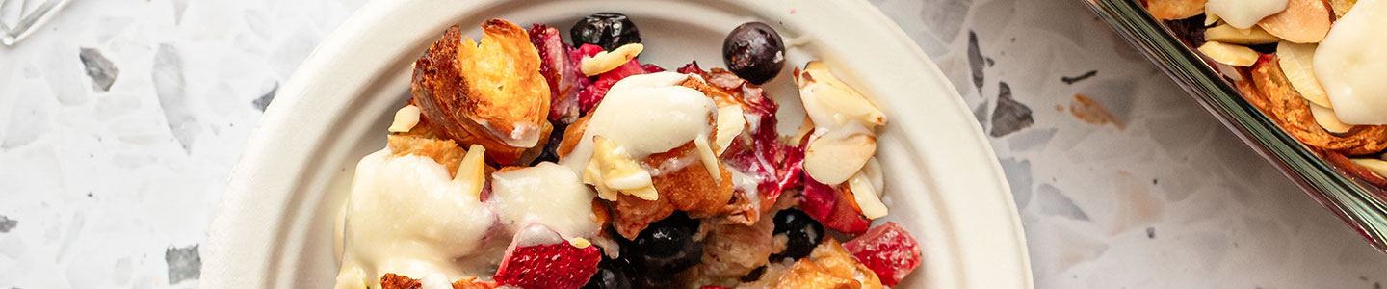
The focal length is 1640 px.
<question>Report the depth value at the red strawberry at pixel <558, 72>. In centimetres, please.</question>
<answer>about 41.3 cm</answer>
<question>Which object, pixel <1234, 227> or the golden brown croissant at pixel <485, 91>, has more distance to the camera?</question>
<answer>pixel <1234, 227></answer>
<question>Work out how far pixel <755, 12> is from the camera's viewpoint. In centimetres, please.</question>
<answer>about 42.8 cm</answer>
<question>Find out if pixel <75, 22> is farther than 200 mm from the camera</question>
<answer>yes</answer>
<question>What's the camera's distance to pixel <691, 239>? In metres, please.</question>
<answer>about 0.409 m</answer>
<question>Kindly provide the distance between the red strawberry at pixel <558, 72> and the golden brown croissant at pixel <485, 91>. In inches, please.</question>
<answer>about 1.2 in</answer>
